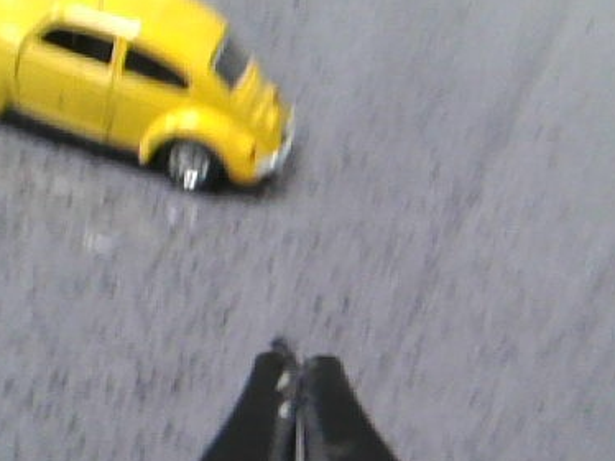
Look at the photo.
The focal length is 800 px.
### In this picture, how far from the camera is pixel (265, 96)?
9.1 inches

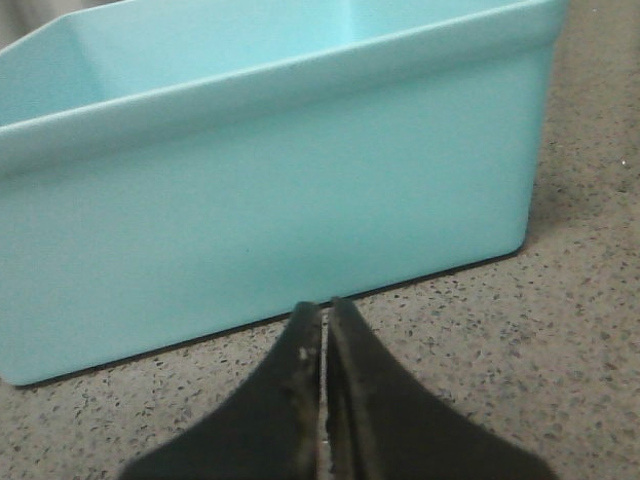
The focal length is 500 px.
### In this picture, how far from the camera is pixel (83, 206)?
6.3 inches

